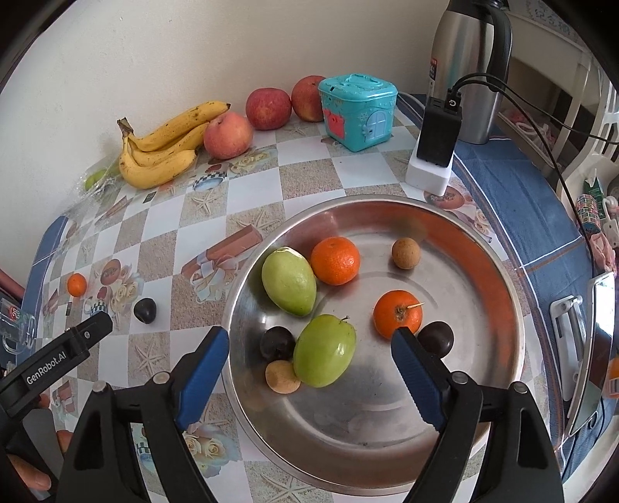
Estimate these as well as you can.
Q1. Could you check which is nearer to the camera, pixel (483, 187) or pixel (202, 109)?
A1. pixel (483, 187)

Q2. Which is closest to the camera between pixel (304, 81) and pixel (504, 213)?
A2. pixel (504, 213)

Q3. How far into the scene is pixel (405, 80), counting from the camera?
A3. 34 centimeters

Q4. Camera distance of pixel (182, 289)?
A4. 22 centimeters

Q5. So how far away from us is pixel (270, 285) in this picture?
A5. 17 centimeters

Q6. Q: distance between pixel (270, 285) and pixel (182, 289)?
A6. 11 centimeters

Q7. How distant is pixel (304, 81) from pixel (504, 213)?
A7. 34 centimeters

